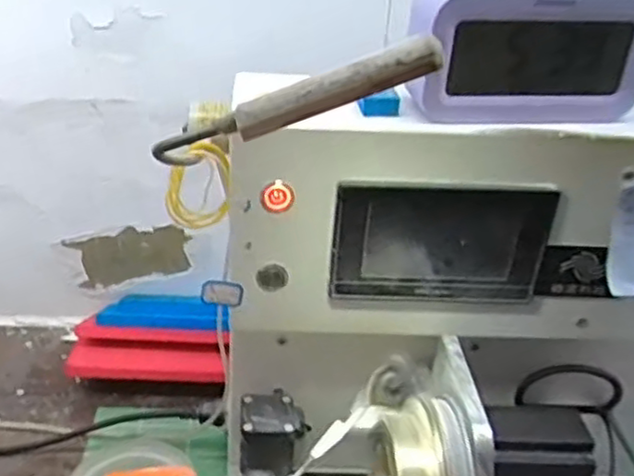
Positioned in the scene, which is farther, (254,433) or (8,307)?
(8,307)

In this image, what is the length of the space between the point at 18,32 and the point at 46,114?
0.079m

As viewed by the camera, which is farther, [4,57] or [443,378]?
[4,57]

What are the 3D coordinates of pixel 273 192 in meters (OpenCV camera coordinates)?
(-0.027, -0.029, 0.442)

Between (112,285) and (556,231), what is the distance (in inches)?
19.40

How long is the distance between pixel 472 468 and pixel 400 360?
75 mm

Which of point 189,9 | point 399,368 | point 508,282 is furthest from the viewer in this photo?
point 189,9

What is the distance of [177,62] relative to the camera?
0.656 meters

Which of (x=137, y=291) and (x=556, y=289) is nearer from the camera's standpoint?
(x=556, y=289)

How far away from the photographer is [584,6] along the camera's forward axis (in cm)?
40.7

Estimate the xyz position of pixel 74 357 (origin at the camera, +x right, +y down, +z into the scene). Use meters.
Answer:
(-0.245, 0.121, 0.694)

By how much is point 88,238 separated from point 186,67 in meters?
0.218

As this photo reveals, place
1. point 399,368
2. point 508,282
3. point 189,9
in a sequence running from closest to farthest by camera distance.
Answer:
point 399,368
point 508,282
point 189,9

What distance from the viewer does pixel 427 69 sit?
305 mm

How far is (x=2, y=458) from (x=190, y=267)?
0.883ft

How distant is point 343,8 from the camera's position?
607 millimetres

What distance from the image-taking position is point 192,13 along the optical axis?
637mm

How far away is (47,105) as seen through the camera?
66.7 centimetres

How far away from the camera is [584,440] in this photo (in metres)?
0.526

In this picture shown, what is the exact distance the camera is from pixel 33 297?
77.2 cm

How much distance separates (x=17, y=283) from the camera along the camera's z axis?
76.1 centimetres

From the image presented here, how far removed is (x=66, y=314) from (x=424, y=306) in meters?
0.467

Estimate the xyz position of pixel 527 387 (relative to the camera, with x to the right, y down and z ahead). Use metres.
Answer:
(0.166, 0.119, 0.572)
